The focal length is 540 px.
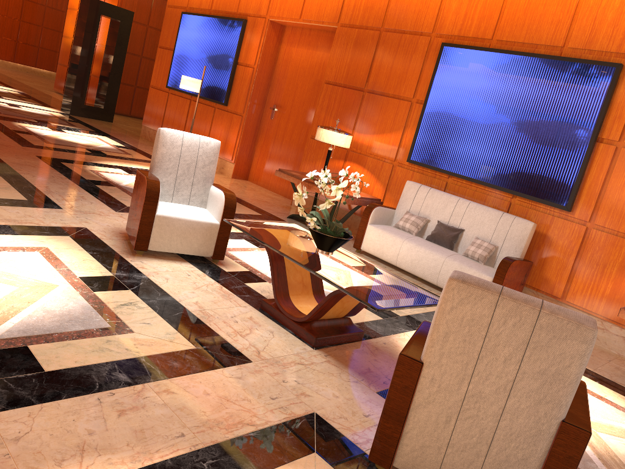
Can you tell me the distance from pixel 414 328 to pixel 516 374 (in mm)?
2249

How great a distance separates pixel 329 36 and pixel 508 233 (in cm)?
432

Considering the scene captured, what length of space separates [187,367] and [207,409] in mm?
360

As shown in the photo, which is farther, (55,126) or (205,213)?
(55,126)

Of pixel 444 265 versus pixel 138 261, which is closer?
pixel 138 261

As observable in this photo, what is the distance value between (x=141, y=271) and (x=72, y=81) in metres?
9.28

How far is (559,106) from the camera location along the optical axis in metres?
5.41

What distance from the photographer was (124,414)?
7.41 feet

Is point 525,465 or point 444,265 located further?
point 444,265

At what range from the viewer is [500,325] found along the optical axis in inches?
78.7

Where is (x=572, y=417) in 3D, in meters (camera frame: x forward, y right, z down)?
(2.01, 0.97, 0.76)

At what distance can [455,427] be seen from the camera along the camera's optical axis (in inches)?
84.9

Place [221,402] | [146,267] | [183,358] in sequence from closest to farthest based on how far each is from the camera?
[221,402] < [183,358] < [146,267]

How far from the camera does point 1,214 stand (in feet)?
14.1

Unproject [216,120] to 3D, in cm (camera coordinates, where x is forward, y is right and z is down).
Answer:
(941, -167, -160)

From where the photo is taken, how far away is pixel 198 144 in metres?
4.62

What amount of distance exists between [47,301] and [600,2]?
17.9 feet

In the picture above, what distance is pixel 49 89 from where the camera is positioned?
1659cm

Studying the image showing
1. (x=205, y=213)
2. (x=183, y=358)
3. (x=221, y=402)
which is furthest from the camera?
(x=205, y=213)

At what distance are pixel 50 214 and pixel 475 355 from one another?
12.7 feet

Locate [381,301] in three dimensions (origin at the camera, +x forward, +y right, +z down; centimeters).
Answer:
(305, 39, 50)

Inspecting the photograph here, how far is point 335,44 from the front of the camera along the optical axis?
7593mm

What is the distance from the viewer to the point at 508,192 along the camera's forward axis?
5.72m
